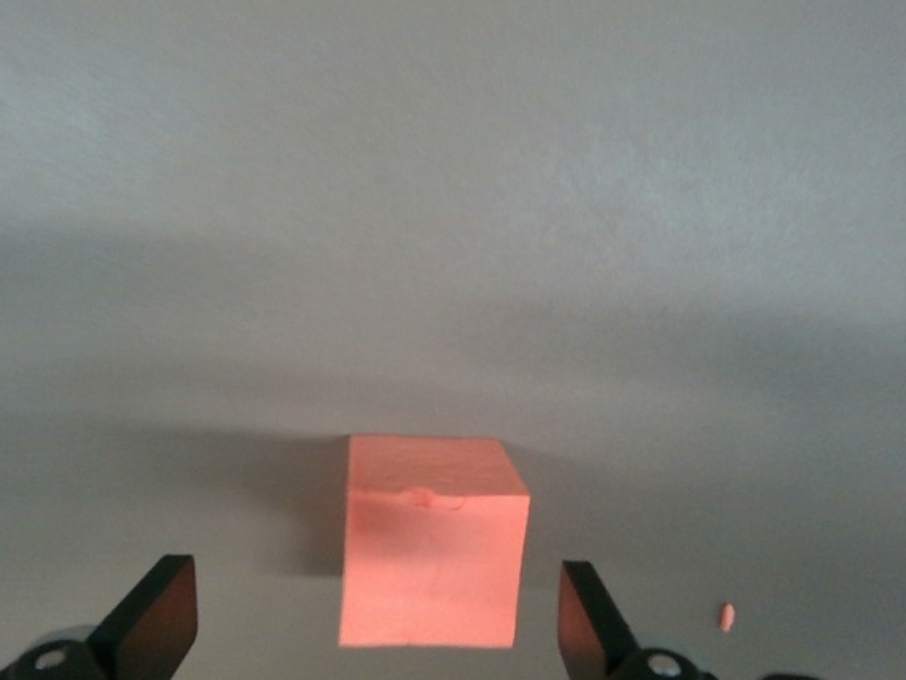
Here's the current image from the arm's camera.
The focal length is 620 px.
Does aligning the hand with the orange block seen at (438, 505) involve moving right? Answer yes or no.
Yes
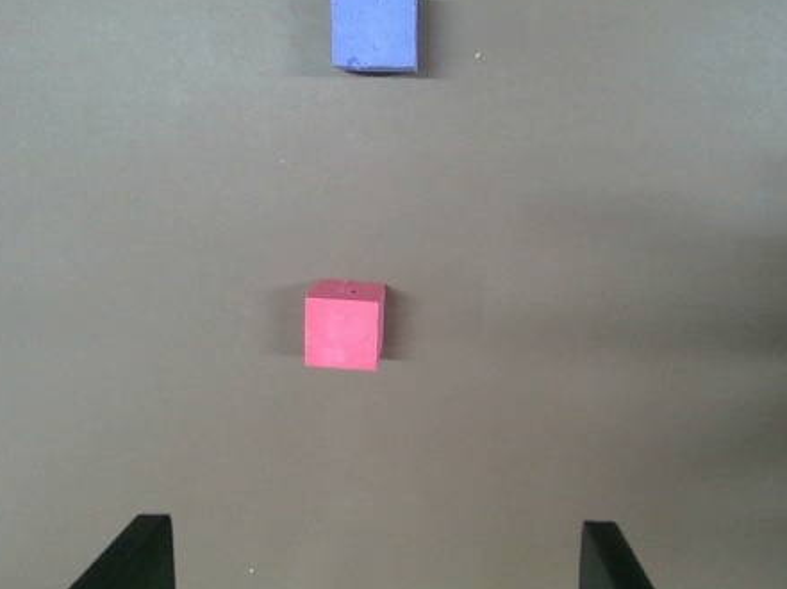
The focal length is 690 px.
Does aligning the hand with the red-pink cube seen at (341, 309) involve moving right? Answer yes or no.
No
